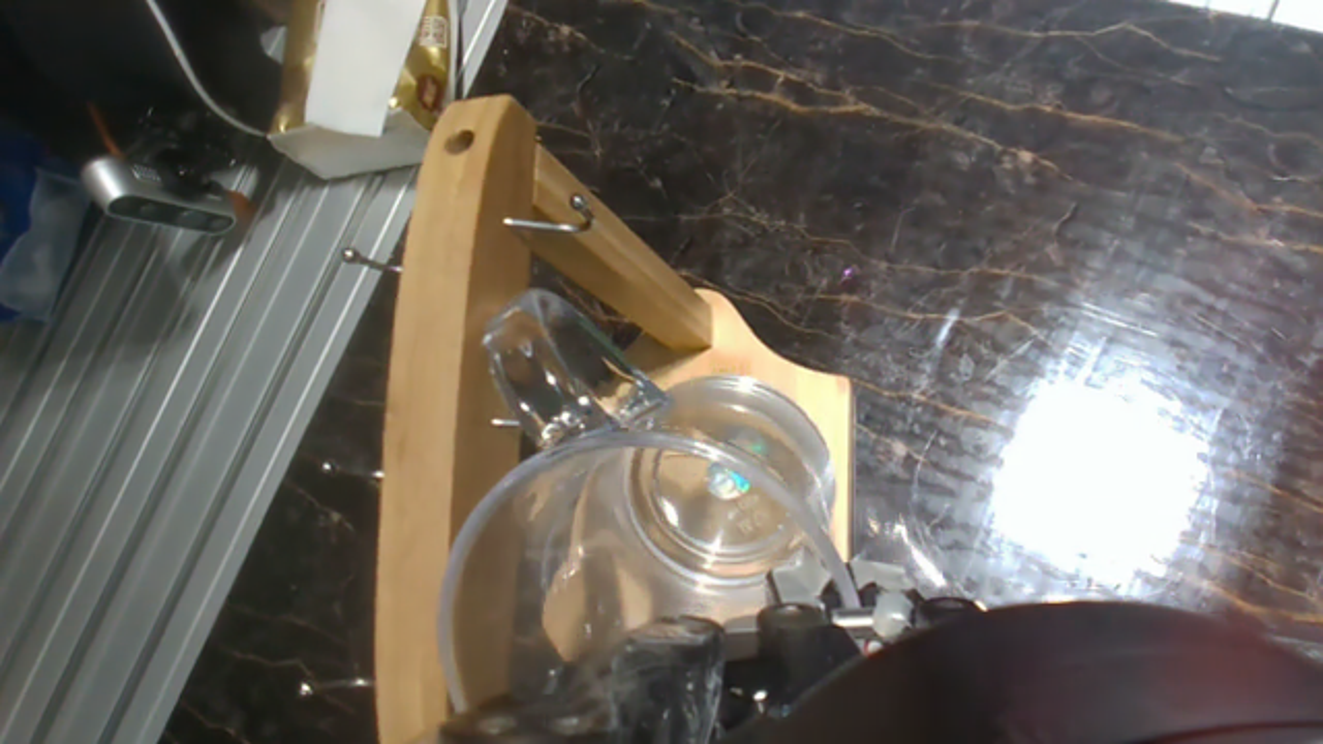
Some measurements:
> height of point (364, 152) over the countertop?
Its height is 1.1 inches.
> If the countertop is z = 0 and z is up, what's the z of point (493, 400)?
Its height is 8.3 inches.
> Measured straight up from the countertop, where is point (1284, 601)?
It's 0.0 inches up.
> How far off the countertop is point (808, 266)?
It's 0.0 inches up.
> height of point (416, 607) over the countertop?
It's 8.5 inches up.
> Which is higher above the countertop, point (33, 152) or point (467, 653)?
Point (467, 653) is higher.
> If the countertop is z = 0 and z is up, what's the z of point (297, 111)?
It's 2.3 inches up.
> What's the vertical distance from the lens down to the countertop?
The camera is at 16.9 inches.
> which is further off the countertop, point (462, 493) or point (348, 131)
It's point (462, 493).
